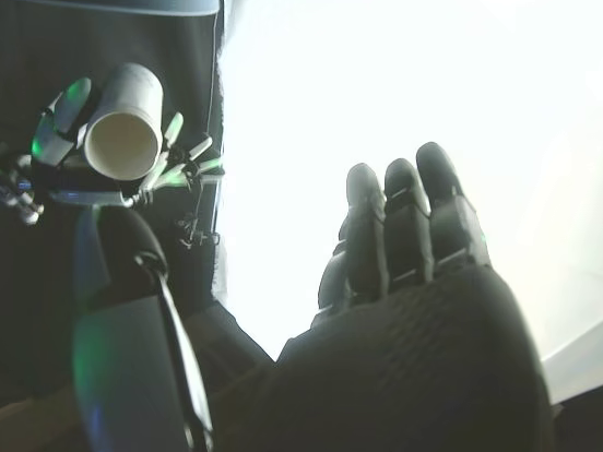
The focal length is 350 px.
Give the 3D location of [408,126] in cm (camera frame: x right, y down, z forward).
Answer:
(10.5, -9.9, 33.3)

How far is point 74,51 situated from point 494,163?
62.7 centimetres

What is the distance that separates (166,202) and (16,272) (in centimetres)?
30.4

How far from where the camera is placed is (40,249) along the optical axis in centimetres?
64.0

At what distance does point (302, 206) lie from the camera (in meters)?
0.52

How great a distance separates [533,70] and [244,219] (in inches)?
20.56

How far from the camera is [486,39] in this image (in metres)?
0.25

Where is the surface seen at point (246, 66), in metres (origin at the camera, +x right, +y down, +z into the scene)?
(-0.080, -0.234, 0.509)

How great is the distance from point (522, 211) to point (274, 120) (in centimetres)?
34.7

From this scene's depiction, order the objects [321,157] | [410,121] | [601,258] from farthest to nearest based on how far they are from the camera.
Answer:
[321,157] > [410,121] > [601,258]

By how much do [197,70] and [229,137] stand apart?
0.384 feet

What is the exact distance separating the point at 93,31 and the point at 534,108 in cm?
63.1

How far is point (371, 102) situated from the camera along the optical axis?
0.36 metres

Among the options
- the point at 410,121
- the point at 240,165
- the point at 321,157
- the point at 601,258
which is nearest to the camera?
the point at 601,258

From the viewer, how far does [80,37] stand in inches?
21.70

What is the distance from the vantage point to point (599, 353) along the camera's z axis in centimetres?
25.4

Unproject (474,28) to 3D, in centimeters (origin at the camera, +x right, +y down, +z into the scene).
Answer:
(13.6, -15.6, 25.8)

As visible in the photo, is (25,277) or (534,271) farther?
(25,277)

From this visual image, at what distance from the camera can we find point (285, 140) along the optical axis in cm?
49.3

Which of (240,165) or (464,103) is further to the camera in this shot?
(240,165)

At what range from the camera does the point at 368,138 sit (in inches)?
14.82

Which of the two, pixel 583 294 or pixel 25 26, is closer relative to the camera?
pixel 583 294

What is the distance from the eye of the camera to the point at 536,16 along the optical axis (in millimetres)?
224
